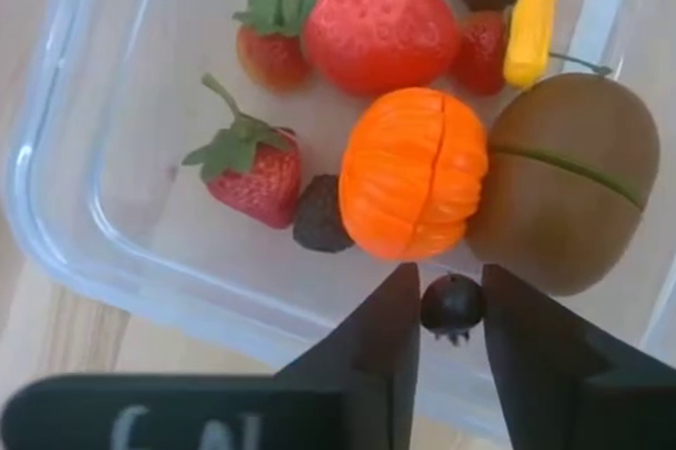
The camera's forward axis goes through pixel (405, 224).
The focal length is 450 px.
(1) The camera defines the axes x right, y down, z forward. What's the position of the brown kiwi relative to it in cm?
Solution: (4.6, -1.1, 12.2)
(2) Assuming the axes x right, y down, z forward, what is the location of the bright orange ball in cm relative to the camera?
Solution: (0.3, -1.4, 12.3)
